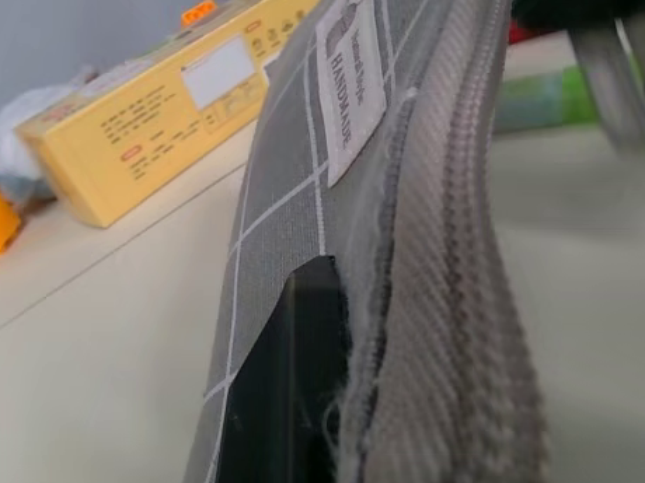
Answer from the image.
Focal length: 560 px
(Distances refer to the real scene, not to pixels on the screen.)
distance from pixel (125, 247) to pixel (424, 31) ... 22.2cm
camera distance difference pixel (565, 452) vs pixel (424, 31) ... 3.0cm
distance camera to pixel (110, 81) ... 30.7cm
farther item, pixel (10, 203) vs pixel (438, 70) ... pixel (10, 203)
pixel (501, 349) range from camera ... 5.7cm
pixel (125, 247) range from camera ... 27.4cm
